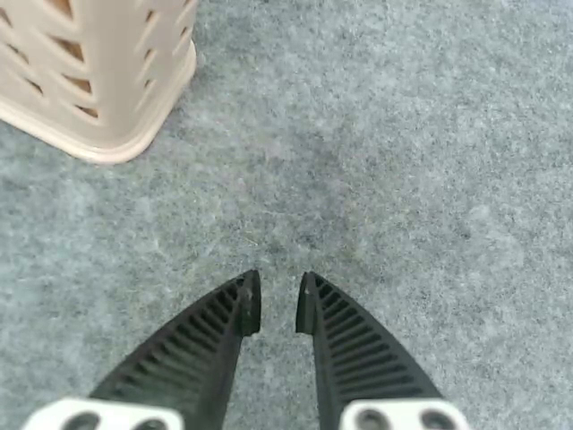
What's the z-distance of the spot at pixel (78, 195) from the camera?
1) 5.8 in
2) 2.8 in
1
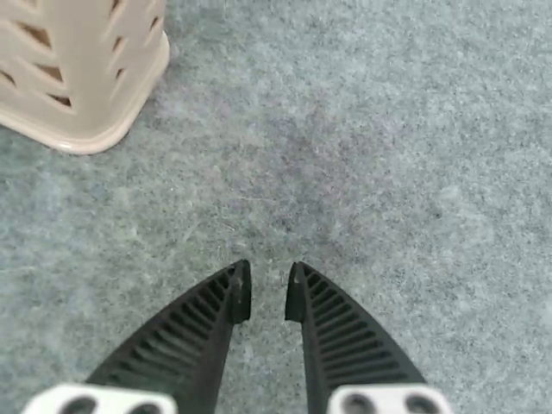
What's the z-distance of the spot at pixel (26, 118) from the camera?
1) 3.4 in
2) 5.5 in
2
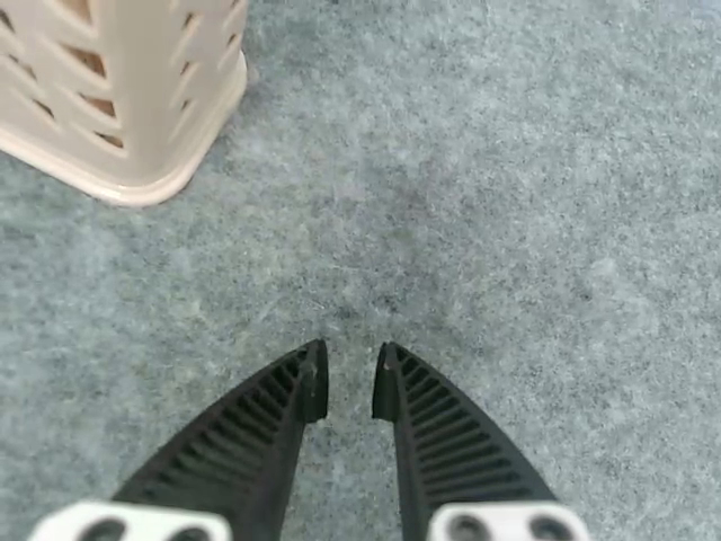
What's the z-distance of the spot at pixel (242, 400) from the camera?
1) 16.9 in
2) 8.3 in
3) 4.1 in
3
